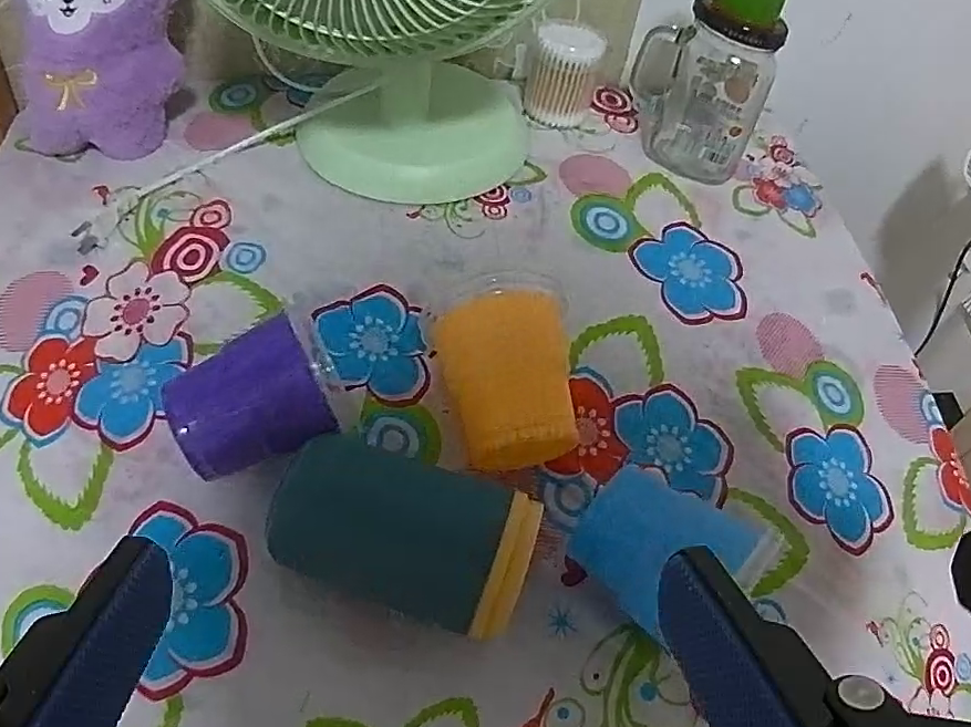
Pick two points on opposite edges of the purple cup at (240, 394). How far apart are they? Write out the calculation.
Actual span ≈ 5.6 cm
Opposite edges: (218, 351), (274, 458)
Apparent span = √((274 - 218)² + (458 - 351)²) = 121 px
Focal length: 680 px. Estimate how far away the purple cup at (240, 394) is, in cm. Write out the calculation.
Distance from the camera = focal length · actual span / apparent span = 680 · 5.6 / 121 = 31.5 cm
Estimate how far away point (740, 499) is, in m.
0.336
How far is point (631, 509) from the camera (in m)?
0.276
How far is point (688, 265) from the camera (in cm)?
43.8
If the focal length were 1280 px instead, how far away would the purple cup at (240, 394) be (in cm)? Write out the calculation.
Distance from the camera = focal length · actual span / apparent span = 1280 · 5.6 / 121 = 59.2 cm
